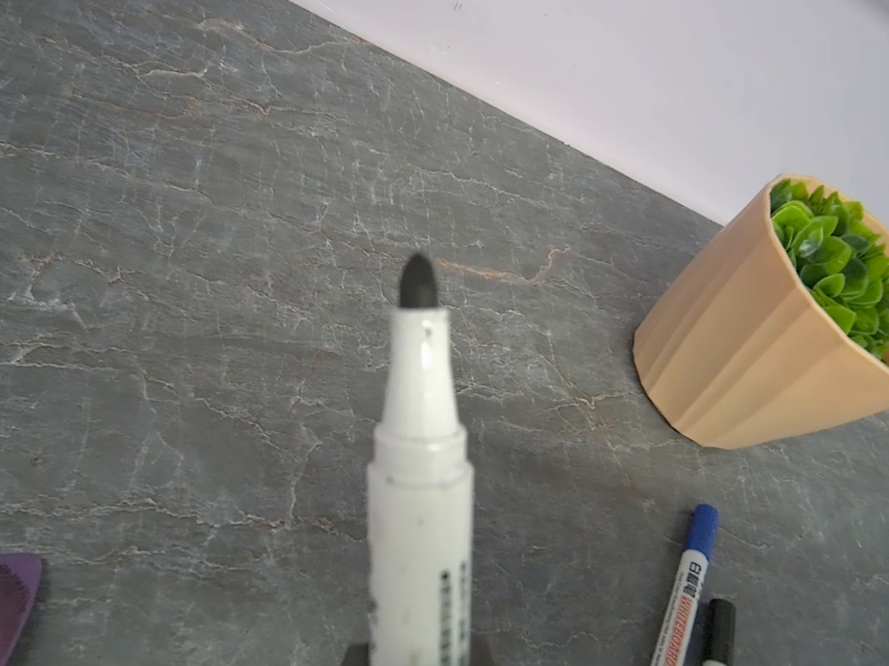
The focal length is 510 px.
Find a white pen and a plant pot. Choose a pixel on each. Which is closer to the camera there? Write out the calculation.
White pen: at (422, 474), depth ≈ 6.0 cm
Plant pot: at (751, 368), depth ≈ 27.9 cm
Compare the depths: 6.0 < 27.9
Answer: white pen
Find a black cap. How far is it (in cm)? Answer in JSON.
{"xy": [721, 611], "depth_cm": 28.8}
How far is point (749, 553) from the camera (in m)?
0.327
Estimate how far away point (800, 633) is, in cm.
31.4
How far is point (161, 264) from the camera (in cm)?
27.2
